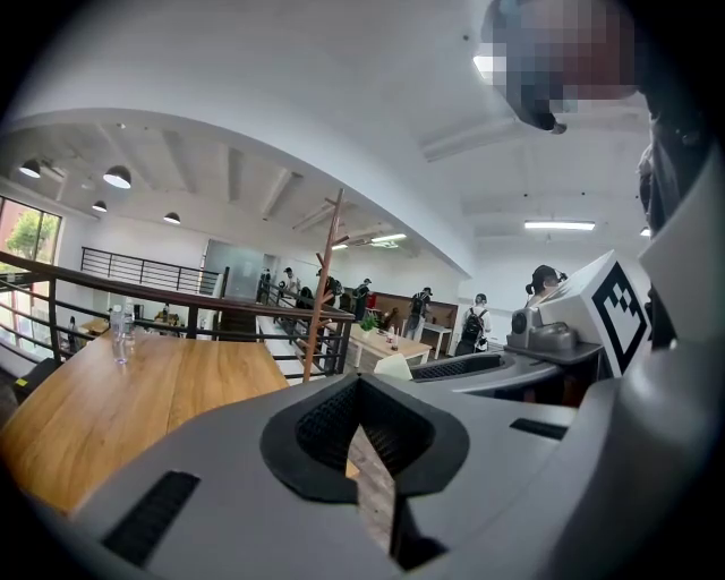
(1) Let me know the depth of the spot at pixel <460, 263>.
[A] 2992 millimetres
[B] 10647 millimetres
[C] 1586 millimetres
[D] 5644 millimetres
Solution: [A] 2992 millimetres
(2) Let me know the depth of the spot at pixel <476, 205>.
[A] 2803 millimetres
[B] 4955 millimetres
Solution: [A] 2803 millimetres
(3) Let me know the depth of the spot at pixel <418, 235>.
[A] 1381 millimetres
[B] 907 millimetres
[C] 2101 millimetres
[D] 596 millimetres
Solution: [C] 2101 millimetres
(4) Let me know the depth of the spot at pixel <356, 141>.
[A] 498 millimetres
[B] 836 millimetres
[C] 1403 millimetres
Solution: [C] 1403 millimetres
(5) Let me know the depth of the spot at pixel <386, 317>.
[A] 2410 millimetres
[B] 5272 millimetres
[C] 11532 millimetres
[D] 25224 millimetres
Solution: [B] 5272 millimetres
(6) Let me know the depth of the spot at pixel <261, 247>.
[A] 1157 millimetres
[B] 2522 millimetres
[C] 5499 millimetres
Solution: [C] 5499 millimetres
